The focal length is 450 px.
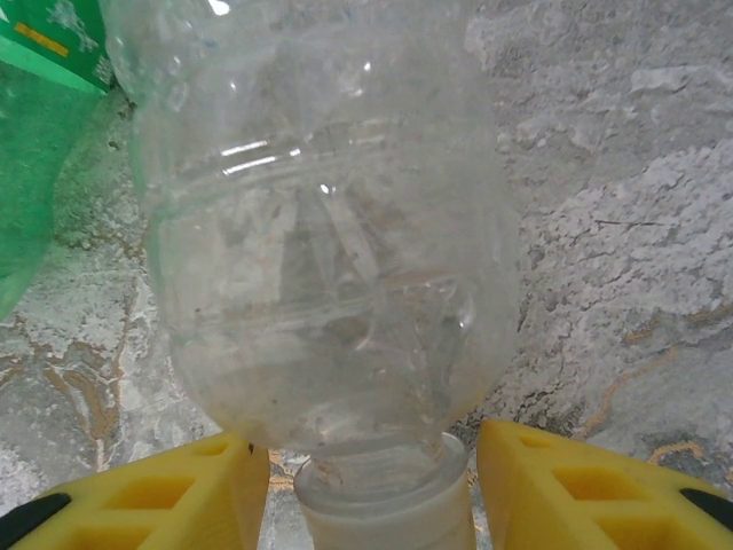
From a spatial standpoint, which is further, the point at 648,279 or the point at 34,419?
the point at 34,419

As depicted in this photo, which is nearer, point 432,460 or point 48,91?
point 432,460

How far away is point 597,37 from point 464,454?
9.8 cm

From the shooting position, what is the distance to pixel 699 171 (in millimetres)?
99

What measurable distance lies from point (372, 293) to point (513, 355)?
5.7 centimetres

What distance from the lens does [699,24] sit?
0.100 m

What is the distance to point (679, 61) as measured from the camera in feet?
0.329

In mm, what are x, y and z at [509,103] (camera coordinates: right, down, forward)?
(34, -42, 108)

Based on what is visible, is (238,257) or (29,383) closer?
(238,257)

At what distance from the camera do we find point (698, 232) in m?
0.099

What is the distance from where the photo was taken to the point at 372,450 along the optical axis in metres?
0.072

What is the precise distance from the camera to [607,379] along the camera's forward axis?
0.338 feet

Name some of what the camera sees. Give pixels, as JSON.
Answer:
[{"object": "clear bottle", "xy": [321, 264]}]

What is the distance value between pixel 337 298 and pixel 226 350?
0.018 m

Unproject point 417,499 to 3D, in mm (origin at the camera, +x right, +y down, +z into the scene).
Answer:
(8, 36, 72)

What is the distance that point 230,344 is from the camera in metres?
0.064

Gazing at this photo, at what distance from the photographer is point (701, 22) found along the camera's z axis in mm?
100
